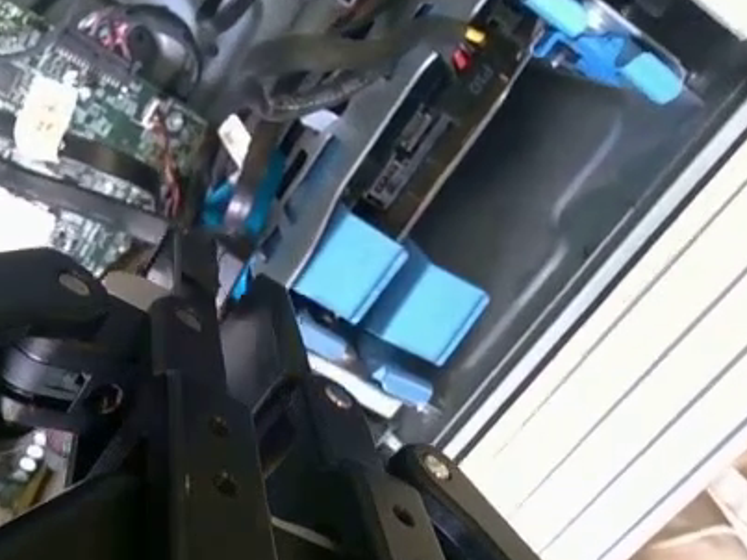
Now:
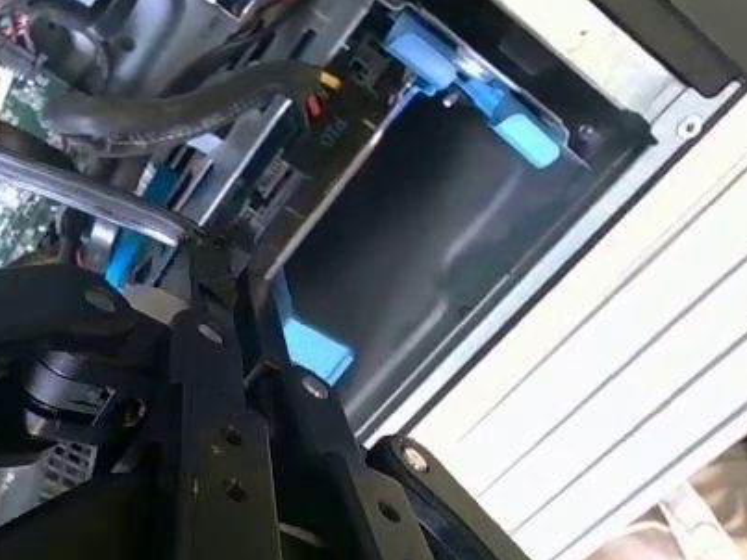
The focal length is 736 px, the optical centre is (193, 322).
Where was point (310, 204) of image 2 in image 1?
[448, 155]
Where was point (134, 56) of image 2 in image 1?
[217, 61]
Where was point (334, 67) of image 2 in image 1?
[478, 23]
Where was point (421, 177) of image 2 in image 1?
[511, 147]
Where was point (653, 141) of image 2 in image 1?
out of view
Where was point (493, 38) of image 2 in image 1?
out of view
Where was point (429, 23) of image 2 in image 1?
out of view
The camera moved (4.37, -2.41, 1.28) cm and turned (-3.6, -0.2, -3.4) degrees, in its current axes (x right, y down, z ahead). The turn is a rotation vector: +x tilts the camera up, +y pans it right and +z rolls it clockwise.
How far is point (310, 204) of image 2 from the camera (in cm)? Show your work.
Match in image 1: (448, 155)
Lens distortion: small
Without the rotation = (448, 155) rotated by (3.6, 0.2, 3.4) degrees = (466, 121)
Disparity in x = 466 − 310 = 156 px
Pixels from centre = 466 − 193 = 273 px
Depth = (focal length × move right − pixels from centre × move ahead) / disparity = (736 × 4.37 − 273 × 1.28) / 156 = (3216.32 − 349.44) / 156 = 2866.88 / 156 = 18.4 cm
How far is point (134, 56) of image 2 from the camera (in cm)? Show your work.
Match in image 1: (217, 61)
Lens distortion: small
Without the rotation = (217, 61) rotated by (3.6, 0.2, 3.4) degrees = (237, 10)
Disparity in x = 237 − 134 = 103 px
Pixels from centre = 237 − 193 = 44 px
Depth = (focal length × move right − pixels from centre × move ahead) / disparity = (736 × 4.37 − 44 × 1.28) / 103 = (3216.32 − 56.32) / 103 = 3160 / 103 = 30.7 cm
